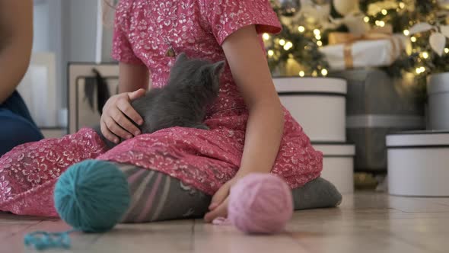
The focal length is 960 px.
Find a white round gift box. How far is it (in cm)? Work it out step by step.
Position in the image: (316, 105)
Endpoints: (280, 77), (345, 133)
Apparent span = sqrt((345 - 280)^2 + (133 - 77)^2) = 86 px
Actual span ≈ 25.0 cm
Distance from the camera = focal length * actual span / apparent span = 960 * 25.0 / 86 = 279.1 cm
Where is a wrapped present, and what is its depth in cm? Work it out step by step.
Position in the image: (363, 49)
Endpoints: (321, 52), (403, 44)
Apparent span = sqrt((403 - 321)^2 + (52 - 44)^2) = 82 px
Actual span ≈ 25.1 cm
Distance from the camera = focal length * actual span / apparent span = 960 * 25.1 / 82 = 293.9 cm
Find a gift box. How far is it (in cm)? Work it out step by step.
Position in the image: (377, 113)
Endpoints: (374, 171), (380, 70)
Apparent span = sqrt((380 - 374)^2 + (171 - 70)^2) = 101 px
Actual span ≈ 31.0 cm
Distance from the camera = focal length * actual span / apparent span = 960 * 31.0 / 101 = 294.7 cm
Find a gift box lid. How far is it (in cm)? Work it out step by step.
Position in the image: (310, 85)
Endpoints: (275, 84), (346, 86)
Apparent span = sqrt((346 - 275)^2 + (86 - 84)^2) = 71 px
Actual span ≈ 20.5 cm
Distance from the camera = focal length * actual span / apparent span = 960 * 20.5 / 71 = 277.2 cm
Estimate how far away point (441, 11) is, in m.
2.968
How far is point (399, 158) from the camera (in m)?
2.638
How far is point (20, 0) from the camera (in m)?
2.292
